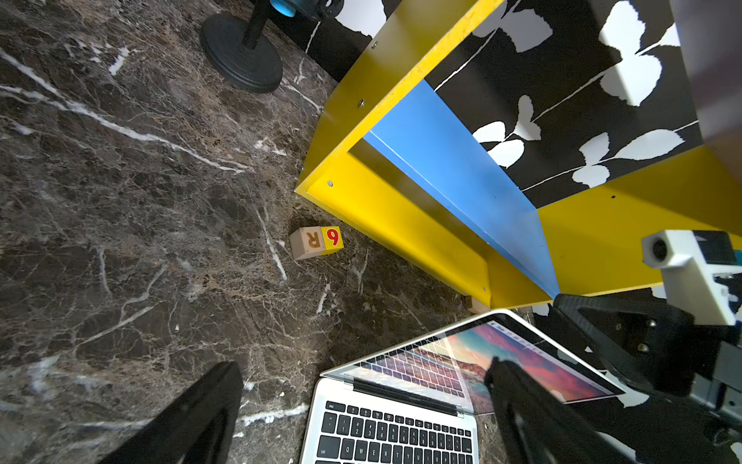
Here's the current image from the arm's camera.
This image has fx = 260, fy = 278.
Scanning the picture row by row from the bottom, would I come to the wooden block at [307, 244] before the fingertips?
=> No.
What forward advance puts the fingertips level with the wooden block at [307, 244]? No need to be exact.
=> 20 cm along the approach axis.
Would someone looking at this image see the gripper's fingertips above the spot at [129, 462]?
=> Yes.
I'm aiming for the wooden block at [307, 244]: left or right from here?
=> Left, judging by the image.
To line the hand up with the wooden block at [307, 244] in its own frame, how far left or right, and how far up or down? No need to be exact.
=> It's 7 cm left and 7 cm down.
